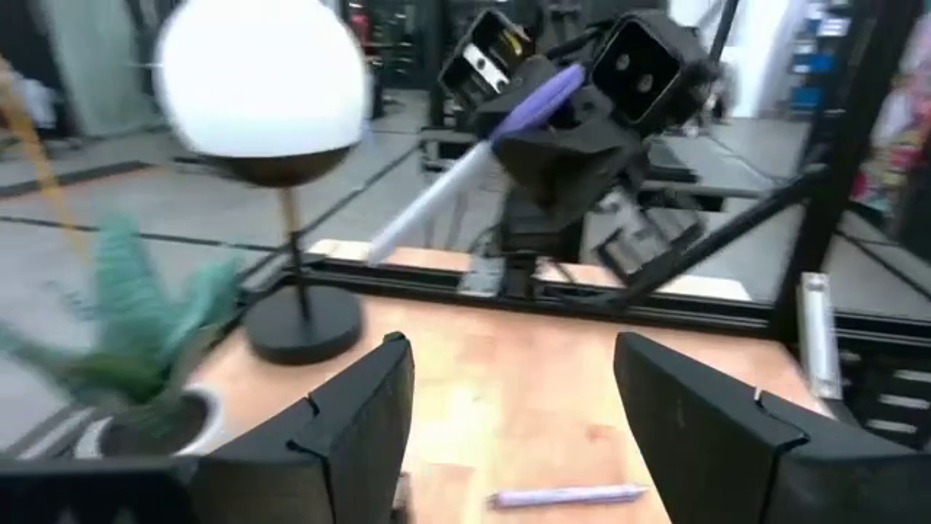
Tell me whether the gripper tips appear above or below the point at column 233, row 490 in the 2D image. In the 2D image, the gripper tips are above the point at column 233, row 490.
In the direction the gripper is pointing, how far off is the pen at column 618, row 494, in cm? 22.3 cm more.
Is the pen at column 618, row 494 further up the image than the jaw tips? No.
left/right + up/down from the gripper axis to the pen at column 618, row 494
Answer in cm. The gripper should go 12.1 cm to the right and 27.3 cm down.
